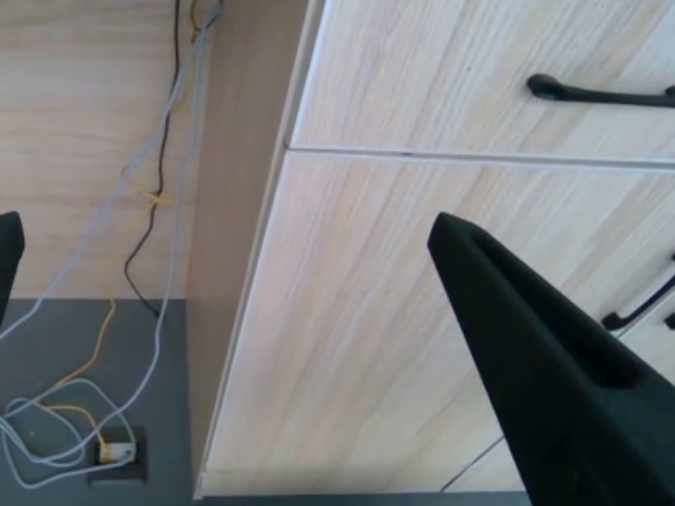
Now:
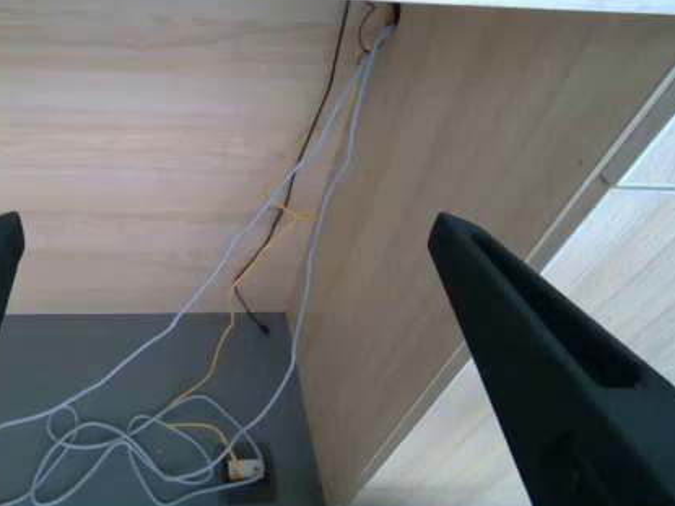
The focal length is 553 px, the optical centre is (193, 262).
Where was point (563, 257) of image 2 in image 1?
[276, 224]
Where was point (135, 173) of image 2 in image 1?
[3, 154]
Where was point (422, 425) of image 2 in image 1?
[230, 404]
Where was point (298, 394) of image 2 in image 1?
[185, 379]
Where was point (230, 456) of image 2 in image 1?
[98, 438]
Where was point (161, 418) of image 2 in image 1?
[40, 401]
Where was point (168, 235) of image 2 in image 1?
[49, 218]
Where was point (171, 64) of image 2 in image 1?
[15, 43]
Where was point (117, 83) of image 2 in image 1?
out of view
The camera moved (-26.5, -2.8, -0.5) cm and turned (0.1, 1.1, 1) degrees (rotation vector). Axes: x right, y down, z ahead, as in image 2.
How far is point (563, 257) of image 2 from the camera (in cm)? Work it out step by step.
In image 1: (276, 224)
Lens distortion: small
Without the rotation = (276, 224) rotated by (-0.1, -1.1, -1) degrees = (265, 224)
Shift in x = 265 − 563 = -298 px
Pixels from centre = 265 − 193 = 72 px
Depth = (focal length × move right − pixels from centre × move ahead) / shift = (553 × (-26.5) − 72 × (-0.5)) / (-298) = (-14654.5 − (-36)) / (-298) = -14618.5 / (-298) = 49.1 cm
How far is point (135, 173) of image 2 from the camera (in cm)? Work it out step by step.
In image 1: (3, 154)
Lens distortion: small
Without the rotation = (3, 154) rotated by (-0.1, -1.1, -1) degrees = (-11, 158)
Shift in x = -11 − 135 = -146 px
Pixels from centre = -11 − 193 = -204 px
Depth = (focal length × move right − pixels from centre × move ahead) / shift = (553 × (-26.5) − (-204) × (-0.5)) / (-146) = (-14654.5 − 102) / (-146) = -14756.5 / (-146) = 101.1 cm
